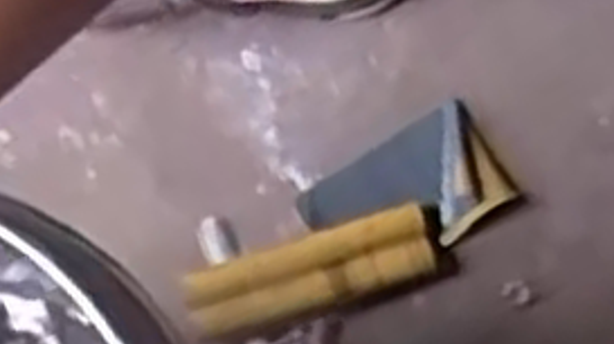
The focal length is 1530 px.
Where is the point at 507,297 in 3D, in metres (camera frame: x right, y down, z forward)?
(0.113, 0.072, 0.865)

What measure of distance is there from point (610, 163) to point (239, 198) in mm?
217

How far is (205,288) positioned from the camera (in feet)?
2.815

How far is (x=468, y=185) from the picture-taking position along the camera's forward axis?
2.871 ft

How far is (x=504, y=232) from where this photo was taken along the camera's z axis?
86.9cm

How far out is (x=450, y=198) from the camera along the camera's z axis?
872 mm

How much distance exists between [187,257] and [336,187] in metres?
0.096

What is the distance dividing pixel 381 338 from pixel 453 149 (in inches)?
4.60

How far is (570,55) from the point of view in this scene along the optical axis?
906 millimetres

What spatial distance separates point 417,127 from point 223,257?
0.447ft

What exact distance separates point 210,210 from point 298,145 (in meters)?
0.063

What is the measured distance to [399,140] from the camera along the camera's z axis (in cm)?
89.5

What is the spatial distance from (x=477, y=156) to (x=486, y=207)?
3.4 centimetres

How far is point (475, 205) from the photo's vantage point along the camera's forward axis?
2.858 ft

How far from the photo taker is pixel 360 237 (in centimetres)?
86.3

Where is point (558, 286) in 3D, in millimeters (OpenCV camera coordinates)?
(143, 65, 863)

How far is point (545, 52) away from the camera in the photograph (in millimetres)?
907

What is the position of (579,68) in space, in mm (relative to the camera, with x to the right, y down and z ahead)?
(161, -62, 902)
